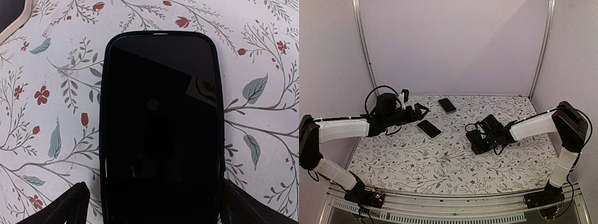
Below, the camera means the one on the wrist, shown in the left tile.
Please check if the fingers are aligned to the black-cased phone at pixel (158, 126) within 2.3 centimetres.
no

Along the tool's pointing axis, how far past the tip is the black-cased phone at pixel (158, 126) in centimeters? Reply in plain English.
Counting only the direction the gripper points, the black-cased phone at pixel (158, 126) is ahead of the jaw tips by 2.2 centimetres.

